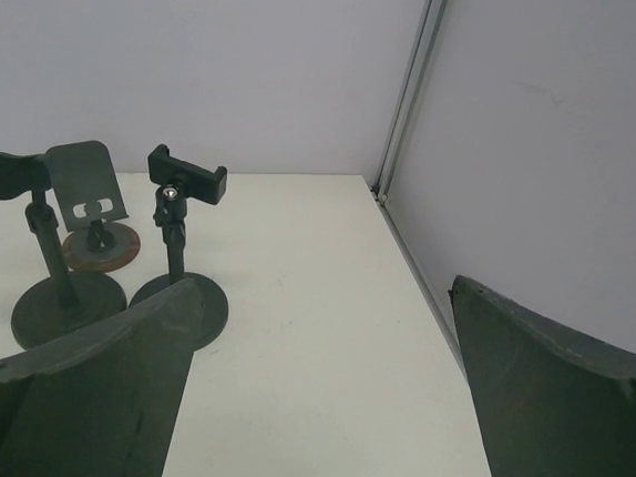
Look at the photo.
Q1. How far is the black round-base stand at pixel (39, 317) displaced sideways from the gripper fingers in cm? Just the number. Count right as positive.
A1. -30.8

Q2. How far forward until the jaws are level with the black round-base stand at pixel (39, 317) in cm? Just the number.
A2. 13.9

